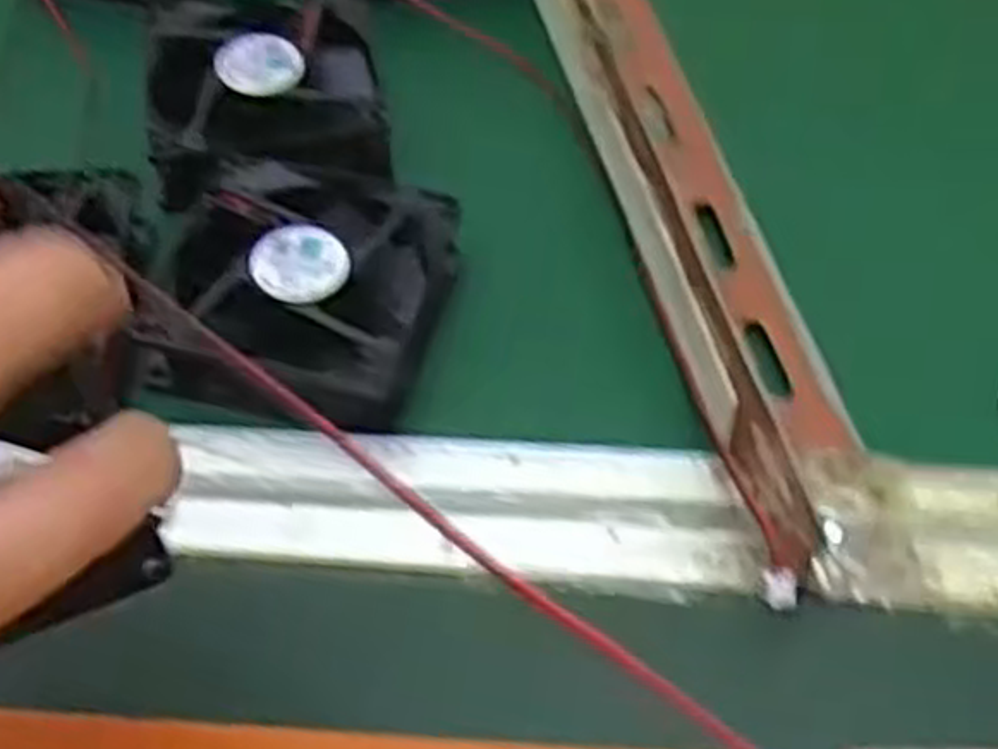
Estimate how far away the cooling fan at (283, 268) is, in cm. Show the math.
Edges: (166, 264), (445, 312)
Physical size ≈ 8.6 cm
Apparent size = √((445 − 166)² + (312 − 264)²) = 283 px
Focal length ≈ 1300 px
Distance from the camera = focal length × physical size ÷ apparent size = 1300 × 8.6 ÷ 283 = 39.5 cm
